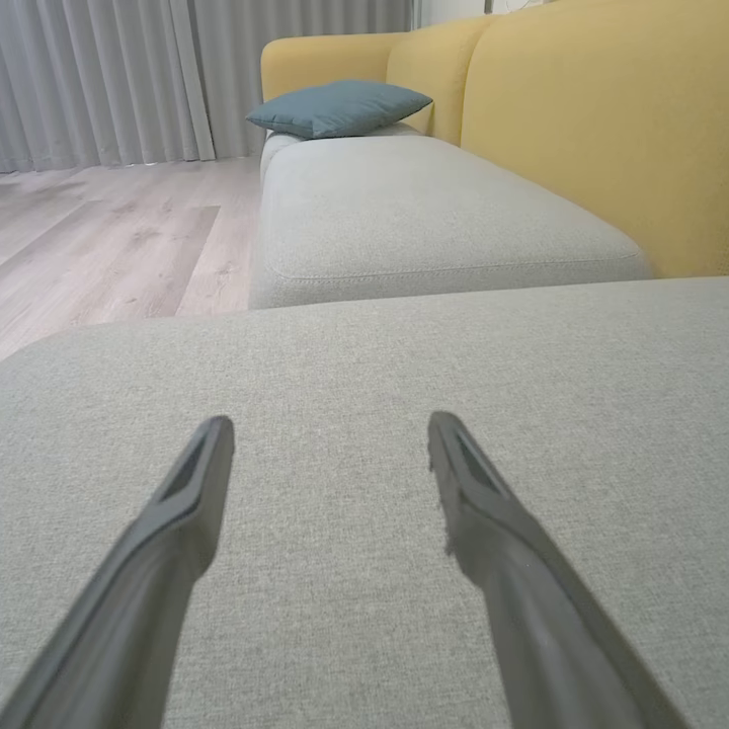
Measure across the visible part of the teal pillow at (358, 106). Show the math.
Physical size ≈ 65.6 cm
Opposite edges: (247, 116), (432, 101)
Size in pixels = √((432 − 247)² + (116 − 101)²) = 186 px
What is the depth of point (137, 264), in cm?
167.6
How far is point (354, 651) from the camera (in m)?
0.20
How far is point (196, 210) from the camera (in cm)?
229.4
